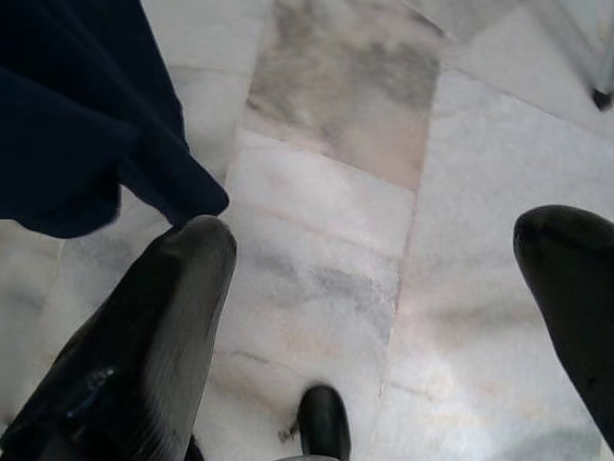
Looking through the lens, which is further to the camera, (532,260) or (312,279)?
(312,279)

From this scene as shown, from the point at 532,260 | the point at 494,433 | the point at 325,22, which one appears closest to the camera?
the point at 532,260

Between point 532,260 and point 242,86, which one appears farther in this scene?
point 242,86

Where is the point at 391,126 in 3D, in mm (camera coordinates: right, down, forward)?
(137, -168, 703)

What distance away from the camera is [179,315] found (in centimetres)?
6.5

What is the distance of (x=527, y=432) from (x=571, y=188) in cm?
37.4

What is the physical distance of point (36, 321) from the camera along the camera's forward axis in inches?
26.14

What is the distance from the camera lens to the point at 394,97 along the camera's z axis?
713 millimetres

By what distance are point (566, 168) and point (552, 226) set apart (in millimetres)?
705

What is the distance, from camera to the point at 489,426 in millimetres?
616

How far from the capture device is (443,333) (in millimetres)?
639

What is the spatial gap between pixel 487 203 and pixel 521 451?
363 mm

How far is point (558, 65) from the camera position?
2.356 ft

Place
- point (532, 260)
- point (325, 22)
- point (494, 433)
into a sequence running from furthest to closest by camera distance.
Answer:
point (325, 22)
point (494, 433)
point (532, 260)

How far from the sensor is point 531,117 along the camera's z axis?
0.702 m

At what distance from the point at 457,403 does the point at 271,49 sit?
634mm

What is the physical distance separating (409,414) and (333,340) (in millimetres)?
150

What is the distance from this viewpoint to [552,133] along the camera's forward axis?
0.696 m

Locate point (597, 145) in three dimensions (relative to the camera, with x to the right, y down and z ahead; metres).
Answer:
(0.463, -0.135, 0.691)

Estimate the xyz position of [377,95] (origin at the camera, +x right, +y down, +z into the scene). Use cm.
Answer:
(11.7, -22.2, 71.5)

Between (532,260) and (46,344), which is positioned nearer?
(532,260)

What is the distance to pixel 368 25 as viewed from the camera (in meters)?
0.742

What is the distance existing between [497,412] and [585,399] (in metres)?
0.626
